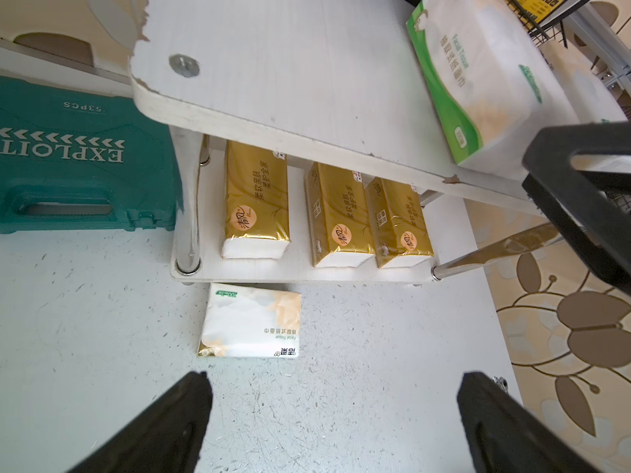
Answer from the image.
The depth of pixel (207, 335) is 0.35 metres.
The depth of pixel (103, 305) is 0.37 metres.
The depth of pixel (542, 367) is 0.62 metres.
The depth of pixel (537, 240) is 0.36 metres.
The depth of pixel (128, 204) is 0.37 metres.
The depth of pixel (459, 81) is 0.19 metres.
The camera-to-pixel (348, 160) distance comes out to 0.15 metres.
